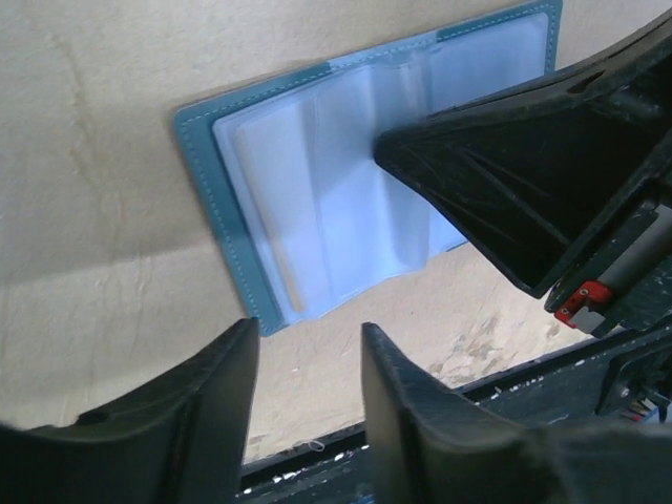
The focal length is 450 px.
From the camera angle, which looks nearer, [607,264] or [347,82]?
[607,264]

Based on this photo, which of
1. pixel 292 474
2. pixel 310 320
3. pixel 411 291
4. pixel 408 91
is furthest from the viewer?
pixel 292 474

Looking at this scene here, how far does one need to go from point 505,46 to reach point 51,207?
180 millimetres

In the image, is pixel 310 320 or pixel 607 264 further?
pixel 310 320

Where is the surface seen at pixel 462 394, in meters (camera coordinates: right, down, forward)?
(0.089, 0.100, 0.315)

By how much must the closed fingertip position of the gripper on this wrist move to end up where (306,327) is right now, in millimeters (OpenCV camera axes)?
(-5, 11, 71)

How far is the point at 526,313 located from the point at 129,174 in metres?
0.256

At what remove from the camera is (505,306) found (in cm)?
28.5

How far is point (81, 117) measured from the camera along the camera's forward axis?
0.446 ft

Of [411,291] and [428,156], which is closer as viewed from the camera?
[428,156]

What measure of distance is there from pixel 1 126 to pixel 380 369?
4.98 inches

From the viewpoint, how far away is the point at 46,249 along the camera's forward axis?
150mm

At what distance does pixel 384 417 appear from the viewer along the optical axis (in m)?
0.085

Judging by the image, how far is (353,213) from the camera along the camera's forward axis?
19.5 cm

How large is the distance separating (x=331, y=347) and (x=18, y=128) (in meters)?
0.162

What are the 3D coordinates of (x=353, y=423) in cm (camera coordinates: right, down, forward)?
(1.1, 10.6, 27.6)

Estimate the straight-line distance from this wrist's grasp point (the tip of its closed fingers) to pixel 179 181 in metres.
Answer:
0.069

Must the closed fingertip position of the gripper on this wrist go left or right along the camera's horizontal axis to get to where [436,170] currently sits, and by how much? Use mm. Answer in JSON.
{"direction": "right", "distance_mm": 45}

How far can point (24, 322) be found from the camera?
0.521ft

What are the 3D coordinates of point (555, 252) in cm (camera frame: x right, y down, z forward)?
(6.8, 0.0, 13.8)

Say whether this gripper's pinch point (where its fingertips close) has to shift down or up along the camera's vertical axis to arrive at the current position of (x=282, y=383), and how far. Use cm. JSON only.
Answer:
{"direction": "down", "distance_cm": 4.2}

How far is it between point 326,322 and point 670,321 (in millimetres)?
371

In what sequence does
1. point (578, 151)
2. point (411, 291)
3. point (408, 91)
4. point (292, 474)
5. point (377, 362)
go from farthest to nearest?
point (292, 474) > point (411, 291) > point (408, 91) > point (578, 151) > point (377, 362)

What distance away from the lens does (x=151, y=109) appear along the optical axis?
143 millimetres

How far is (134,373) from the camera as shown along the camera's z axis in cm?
19.0

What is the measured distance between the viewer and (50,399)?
0.178 metres

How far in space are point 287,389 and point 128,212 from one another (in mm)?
126
